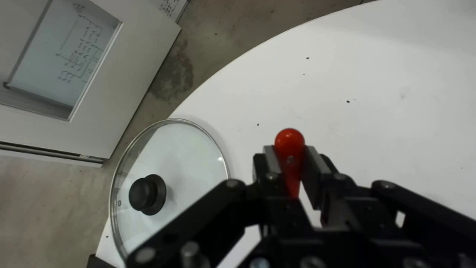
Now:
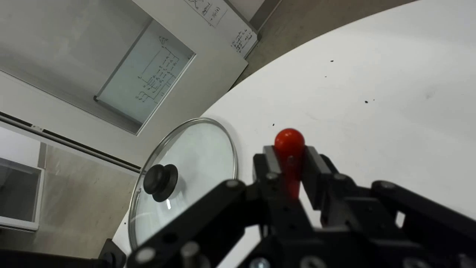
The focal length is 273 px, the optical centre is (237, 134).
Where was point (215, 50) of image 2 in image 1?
[144, 16]
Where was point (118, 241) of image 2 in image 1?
[103, 256]
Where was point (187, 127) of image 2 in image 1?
[158, 128]
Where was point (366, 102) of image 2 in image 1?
[347, 101]
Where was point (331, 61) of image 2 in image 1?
[306, 58]
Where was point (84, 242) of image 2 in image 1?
[28, 242]
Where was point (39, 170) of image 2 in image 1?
out of view
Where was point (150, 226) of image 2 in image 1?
[140, 236]
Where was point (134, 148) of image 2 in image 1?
[68, 135]
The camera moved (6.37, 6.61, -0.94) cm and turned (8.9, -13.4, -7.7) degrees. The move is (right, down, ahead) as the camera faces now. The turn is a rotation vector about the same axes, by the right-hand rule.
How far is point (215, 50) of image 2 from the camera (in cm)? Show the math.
Match in image 1: (144, 16)
Lens distortion: small
Without the rotation = (144, 16) rotated by (-8.9, 13.4, 7.7) degrees = (226, 61)
Parallax in x = 226 - 215 = 11 px
Pixels from centre = 226 - 237 = -11 px
Depth = (focal length × move right - pixels from centre × move ahead) / parallax = (273 × 6.37 - (-11) × (-0.94)) / 11 = (1739.01 - 10.34) / 11 = 1728.67 / 11 = 157.2 cm
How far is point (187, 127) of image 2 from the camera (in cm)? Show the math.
Match in image 1: (158, 128)
Lens distortion: small
Without the rotation = (158, 128) rotated by (-8.9, 13.4, 7.7) degrees = (222, 164)
Parallax in y = 164 - 127 = 37 px
Pixels from centre = 164 - 134 = 30 px
Depth = (focal length × move down - pixels from centre × move ahead) / parallax = (273 × 6.61 - 30 × (-0.94)) / 37 = (1804.53 - (-28.2)) / 37 = 1832.73 / 37 = 49.5 cm
